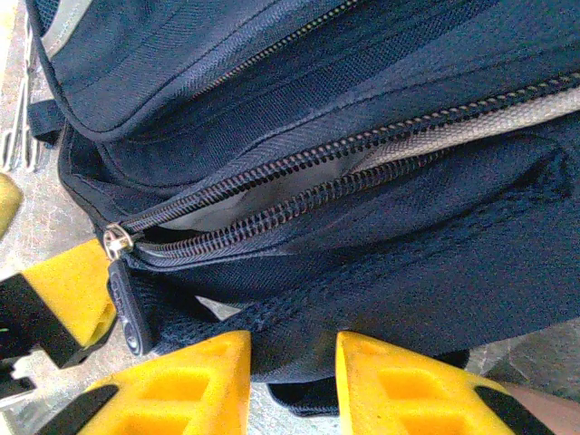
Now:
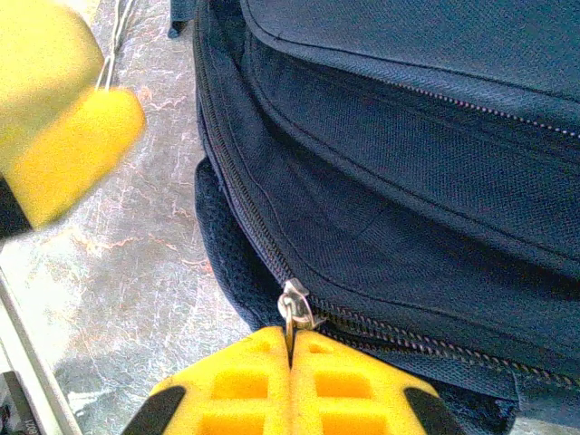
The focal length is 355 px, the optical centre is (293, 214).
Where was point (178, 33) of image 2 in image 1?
hidden
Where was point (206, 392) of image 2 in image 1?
on the gripper
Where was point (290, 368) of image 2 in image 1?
on the gripper
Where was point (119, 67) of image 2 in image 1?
[35, 87]
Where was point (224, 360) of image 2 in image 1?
on the gripper
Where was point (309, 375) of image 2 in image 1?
on the gripper
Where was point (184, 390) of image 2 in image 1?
on the gripper
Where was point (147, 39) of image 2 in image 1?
hidden
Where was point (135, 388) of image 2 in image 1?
hidden
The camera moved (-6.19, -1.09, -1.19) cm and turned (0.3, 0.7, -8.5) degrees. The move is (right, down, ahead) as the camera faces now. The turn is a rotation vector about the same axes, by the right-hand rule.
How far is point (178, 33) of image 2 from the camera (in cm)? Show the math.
Match in image 1: hidden, so can't triangulate
Depth by eye ≈ 30.8 cm
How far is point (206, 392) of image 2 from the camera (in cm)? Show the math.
Match in image 1: it moves with the camera, so can't triangulate
Depth by eye ≈ 6.3 cm
